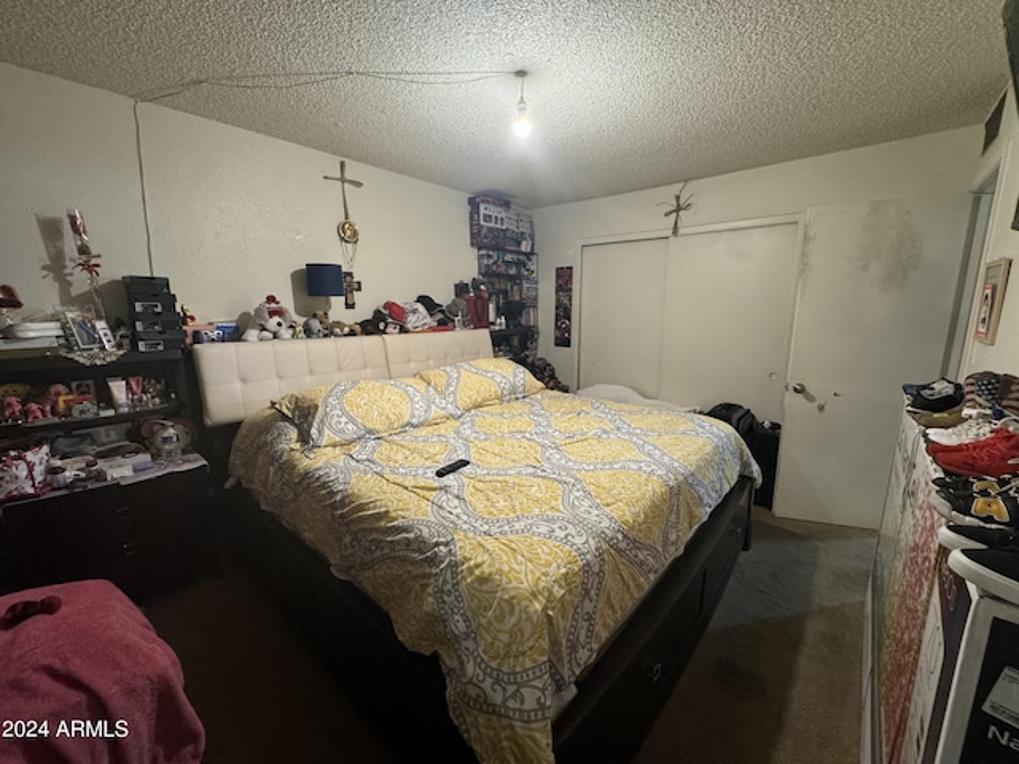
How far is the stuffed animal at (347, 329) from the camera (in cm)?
287.4
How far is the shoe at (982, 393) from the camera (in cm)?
134.6
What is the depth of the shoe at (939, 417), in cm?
140.5
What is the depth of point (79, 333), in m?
1.937
